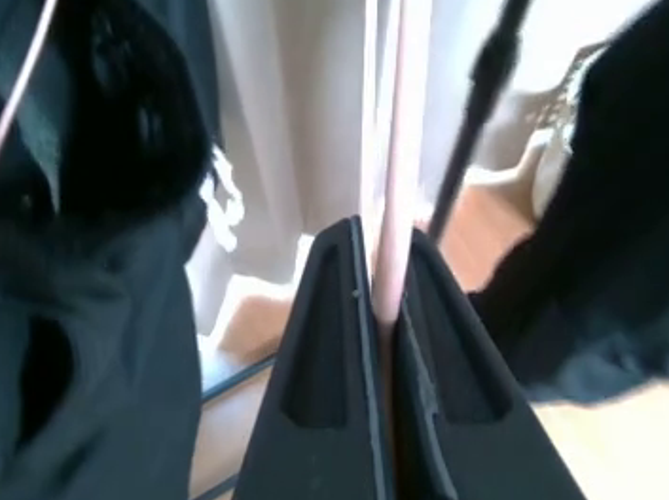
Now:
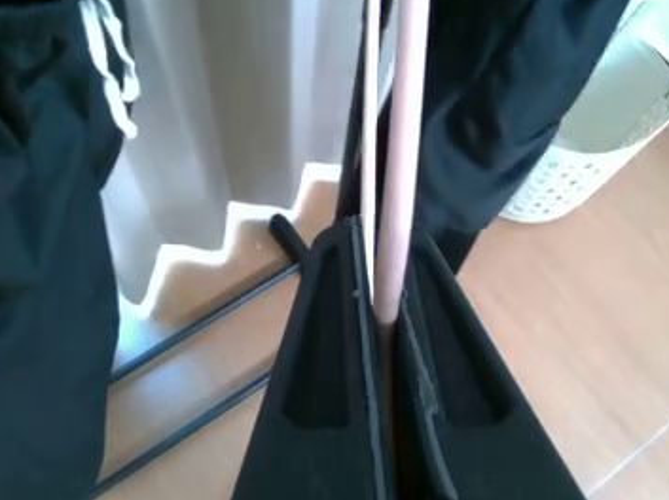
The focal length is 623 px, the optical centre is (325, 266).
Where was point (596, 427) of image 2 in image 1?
out of view
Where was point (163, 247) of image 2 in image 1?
[234, 278]
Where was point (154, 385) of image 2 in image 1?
[221, 419]
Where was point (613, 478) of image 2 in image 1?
out of view
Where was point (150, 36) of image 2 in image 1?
[238, 106]
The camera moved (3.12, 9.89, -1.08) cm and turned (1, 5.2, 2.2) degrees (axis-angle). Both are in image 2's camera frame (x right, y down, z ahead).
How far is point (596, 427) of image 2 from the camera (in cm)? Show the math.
Match in image 1: out of view, so can't triangulate
Depth ~ 123.3 cm
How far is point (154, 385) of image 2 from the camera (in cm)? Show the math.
Match in image 1: (221, 419)
Lens distortion: small
Without the rotation = (221, 419) rotated by (-1, -5.2, -2.2) degrees = (168, 439)
Parallax in y = 439 - 385 = 54 px
Pixels from centre = 439 - 266 = 173 px
Depth = (focal length * move down - pixels from centre * move ahead) / parallax = (623 * 9.89 - 173 * (-1.08)) / 54 = (6161.47 - (-186.84)) / 54 = 6348.31 / 54 = 117.6 cm
